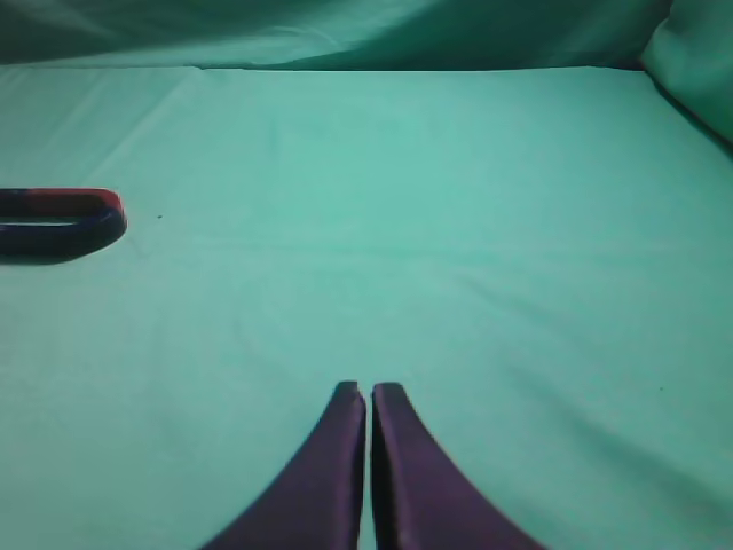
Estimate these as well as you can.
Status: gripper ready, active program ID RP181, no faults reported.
> If you stretched a string from the point near (61, 225) straight to pixel (409, 143), how long would it be? Answer in a sentence.
A string stretched from the point near (61, 225) to pixel (409, 143) would measure 0.294 metres.
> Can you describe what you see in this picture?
I see a mostly bare green surface with a dark, red-topped object partly in view at the left edge and my two dark gripper fingers at the bottom.
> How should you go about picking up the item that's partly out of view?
Bring it fully into view, then grip gently
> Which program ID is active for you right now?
RP181
> What's the depth to pixel (276, 343)? Answer in a sentence.
By my estimate, pixel (276, 343) is 0.318 metres from the camera.
> Depth of the point near (61, 225) from the viewer? Answer in a sentence.
From the lens, the point near (61, 225) is about 0.424 metres away.
> In the actual world, pixel (534, 433) is how far from pixel (512, 110)? Answer in a sentence.
Between pixel (534, 433) and pixel (512, 110), the distance is 0.384 metres.
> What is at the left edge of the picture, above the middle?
A dark, rounded object with red on top
